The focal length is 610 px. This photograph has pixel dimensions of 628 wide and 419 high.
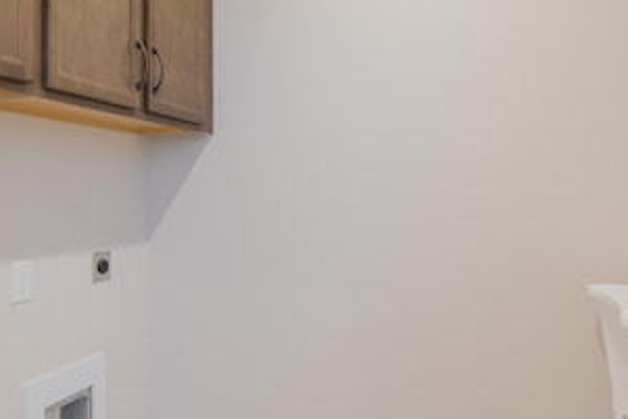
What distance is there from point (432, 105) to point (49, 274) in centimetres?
147

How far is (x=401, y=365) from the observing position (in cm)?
234

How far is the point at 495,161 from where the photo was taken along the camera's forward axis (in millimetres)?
2224

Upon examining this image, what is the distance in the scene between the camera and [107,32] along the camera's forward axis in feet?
5.89

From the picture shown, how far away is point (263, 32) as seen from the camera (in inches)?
96.3

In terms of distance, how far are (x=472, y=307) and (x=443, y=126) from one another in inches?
26.5

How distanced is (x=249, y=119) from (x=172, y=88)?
391 millimetres

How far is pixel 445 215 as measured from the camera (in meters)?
2.28

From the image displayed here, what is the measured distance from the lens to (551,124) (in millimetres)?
2178

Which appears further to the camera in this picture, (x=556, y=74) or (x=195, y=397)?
(x=195, y=397)

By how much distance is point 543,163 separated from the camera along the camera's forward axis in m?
2.19

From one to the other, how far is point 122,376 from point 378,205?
1210mm

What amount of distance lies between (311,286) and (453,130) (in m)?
0.81

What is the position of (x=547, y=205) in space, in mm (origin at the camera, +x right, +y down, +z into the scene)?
(819, -16, 2186)

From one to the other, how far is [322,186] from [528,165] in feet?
2.49

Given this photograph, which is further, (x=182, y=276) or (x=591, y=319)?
(x=182, y=276)

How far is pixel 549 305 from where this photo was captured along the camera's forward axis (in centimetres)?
219

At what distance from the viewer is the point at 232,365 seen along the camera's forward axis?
2.52 metres

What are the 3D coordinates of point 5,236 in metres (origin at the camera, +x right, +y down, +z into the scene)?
(-0.92, 0.08, 1.79)

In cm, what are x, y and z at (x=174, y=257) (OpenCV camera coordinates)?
(-59, 20, 257)
